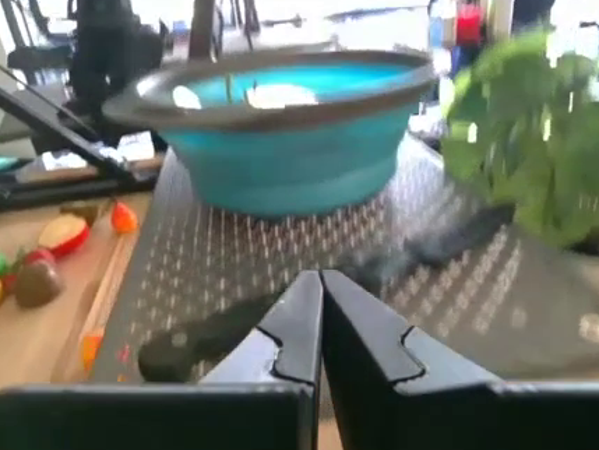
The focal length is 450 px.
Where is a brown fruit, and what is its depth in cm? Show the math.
Position in the image: (39, 280)
Edges: (26, 264), (45, 303)
Size in pixels = √((45 - 26)² + (303 - 264)²) = 43 px
Actual size ≈ 4.5 cm
Distance from the camera = focal length · actual size / size in pixels = 450 · 4.5 / 43 = 47.1 cm
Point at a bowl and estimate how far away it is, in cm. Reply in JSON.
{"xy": [281, 122], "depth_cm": 20.6}
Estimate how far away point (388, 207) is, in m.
0.28
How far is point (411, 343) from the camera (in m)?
0.07
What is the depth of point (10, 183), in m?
0.73
